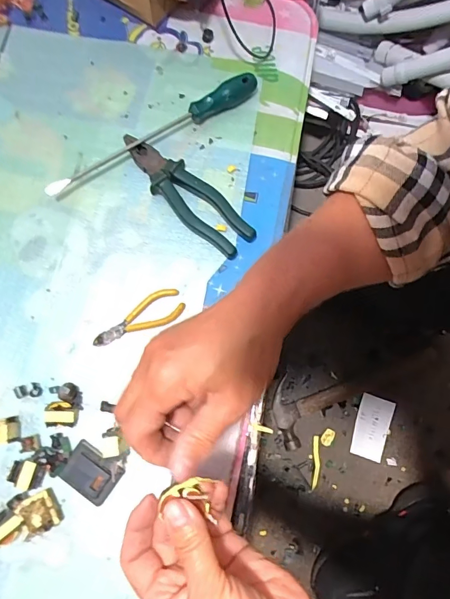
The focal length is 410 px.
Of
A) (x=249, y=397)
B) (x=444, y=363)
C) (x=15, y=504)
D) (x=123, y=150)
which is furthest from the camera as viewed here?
(x=444, y=363)

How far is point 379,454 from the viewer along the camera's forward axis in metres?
0.718

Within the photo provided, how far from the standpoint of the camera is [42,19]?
0.560 meters

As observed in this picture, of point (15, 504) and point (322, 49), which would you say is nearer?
point (15, 504)

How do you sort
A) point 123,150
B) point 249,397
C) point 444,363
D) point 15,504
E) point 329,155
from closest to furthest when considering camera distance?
point 249,397 → point 15,504 → point 123,150 → point 444,363 → point 329,155

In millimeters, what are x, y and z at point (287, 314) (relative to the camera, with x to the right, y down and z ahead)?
(39, 10, 260)

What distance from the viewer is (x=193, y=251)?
0.486 metres

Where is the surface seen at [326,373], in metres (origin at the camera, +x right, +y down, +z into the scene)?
(0.186, 0.135, 0.749)

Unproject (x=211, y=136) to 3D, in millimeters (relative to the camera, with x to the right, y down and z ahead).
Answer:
(-18, -207, 520)

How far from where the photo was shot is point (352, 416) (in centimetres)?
73.0

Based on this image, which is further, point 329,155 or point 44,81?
point 329,155

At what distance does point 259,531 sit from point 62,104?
713 millimetres

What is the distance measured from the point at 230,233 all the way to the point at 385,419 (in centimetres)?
47.0

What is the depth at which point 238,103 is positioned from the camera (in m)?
0.527

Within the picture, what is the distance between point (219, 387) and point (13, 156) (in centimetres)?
43.9

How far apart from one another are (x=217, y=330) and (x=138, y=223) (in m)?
0.283

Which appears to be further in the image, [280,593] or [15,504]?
[15,504]

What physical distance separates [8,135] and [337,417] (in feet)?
2.183

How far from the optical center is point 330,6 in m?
0.728

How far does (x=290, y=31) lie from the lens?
572mm

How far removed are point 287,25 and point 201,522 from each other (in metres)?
0.622

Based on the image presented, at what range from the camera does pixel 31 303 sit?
1.532 feet

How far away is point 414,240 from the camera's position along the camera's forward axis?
270 mm
